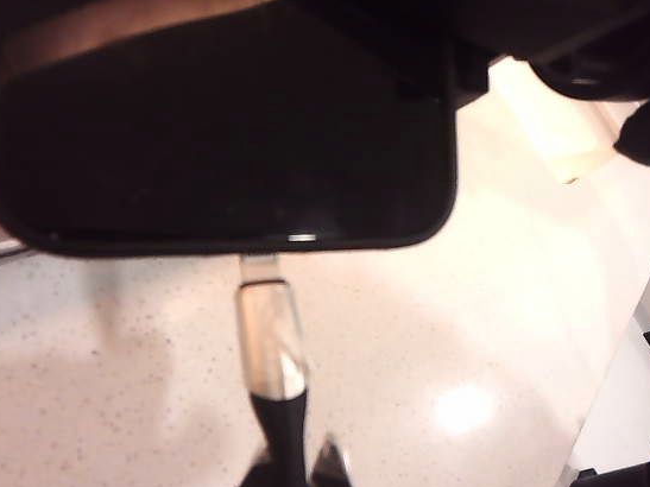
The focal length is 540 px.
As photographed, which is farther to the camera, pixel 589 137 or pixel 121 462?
pixel 589 137

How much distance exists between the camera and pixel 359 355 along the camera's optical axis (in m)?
0.240

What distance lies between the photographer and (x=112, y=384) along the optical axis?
0.167m

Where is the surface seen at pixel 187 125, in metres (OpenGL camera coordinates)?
(-0.022, 0.019, -0.087)

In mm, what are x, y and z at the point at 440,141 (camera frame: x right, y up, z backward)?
(21, 19, -99)

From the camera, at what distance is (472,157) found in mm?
424

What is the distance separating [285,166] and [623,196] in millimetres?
682

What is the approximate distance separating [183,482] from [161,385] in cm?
3.0

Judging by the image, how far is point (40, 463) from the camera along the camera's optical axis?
146 mm

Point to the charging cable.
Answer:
(270,345)

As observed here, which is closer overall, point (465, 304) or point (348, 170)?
point (348, 170)

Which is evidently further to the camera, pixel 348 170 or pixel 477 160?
pixel 477 160

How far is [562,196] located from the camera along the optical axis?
1.716 feet

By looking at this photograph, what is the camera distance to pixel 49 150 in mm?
79

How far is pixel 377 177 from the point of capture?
0.312 feet

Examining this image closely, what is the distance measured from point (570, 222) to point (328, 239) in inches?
18.68

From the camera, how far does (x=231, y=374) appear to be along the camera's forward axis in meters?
0.194

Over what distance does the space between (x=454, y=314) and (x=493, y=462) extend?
0.079 meters

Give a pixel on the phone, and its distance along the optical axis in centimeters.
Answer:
[219, 118], 8.9 centimeters
